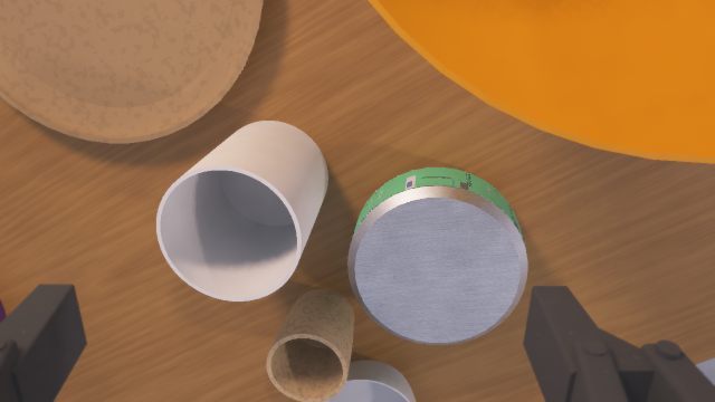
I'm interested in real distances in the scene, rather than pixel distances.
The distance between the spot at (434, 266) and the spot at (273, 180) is 9.1 cm.
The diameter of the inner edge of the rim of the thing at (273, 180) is 5.7 cm.
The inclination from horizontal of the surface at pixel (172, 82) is 0°.
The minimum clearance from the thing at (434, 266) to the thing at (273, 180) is 1.9 cm.
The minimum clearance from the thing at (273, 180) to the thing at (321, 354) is 3.7 cm.
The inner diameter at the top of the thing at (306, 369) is 3.6 cm.
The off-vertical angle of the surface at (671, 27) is 32°.
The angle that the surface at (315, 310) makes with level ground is 87°.
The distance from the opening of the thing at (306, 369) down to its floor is 4.1 cm.
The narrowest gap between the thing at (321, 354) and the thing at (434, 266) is 1.6 cm.
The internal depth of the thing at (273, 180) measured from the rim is 7.2 cm.
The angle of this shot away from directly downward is 23°.
